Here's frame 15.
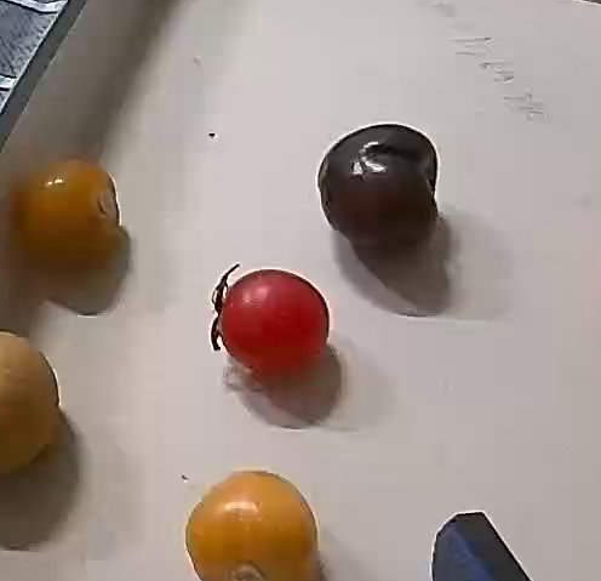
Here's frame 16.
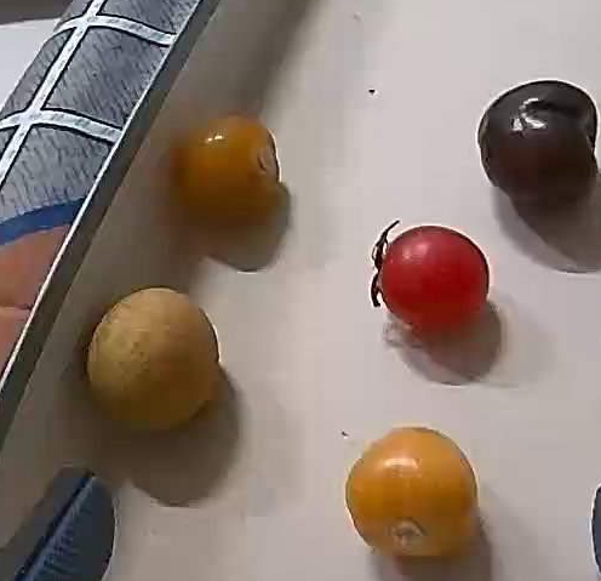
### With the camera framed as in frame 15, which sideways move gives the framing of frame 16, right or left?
left

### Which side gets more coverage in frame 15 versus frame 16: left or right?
right

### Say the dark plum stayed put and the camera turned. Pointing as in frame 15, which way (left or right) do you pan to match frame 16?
left

